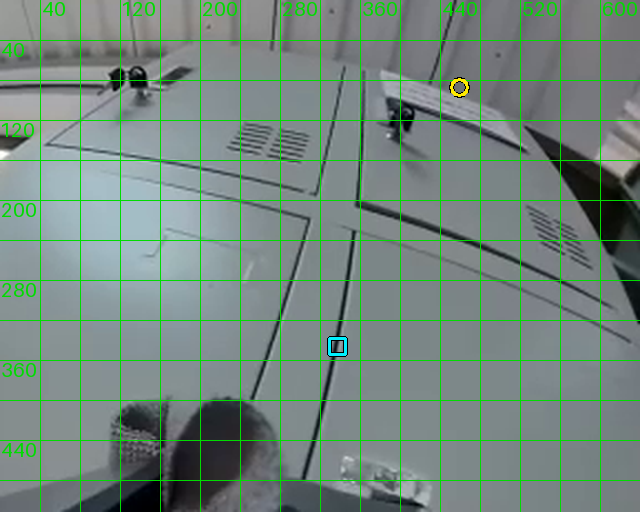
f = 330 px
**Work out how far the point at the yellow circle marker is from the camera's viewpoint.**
1.663 m

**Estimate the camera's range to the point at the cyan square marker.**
0.172 m

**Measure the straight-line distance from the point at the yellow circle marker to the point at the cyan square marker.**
1.863 m

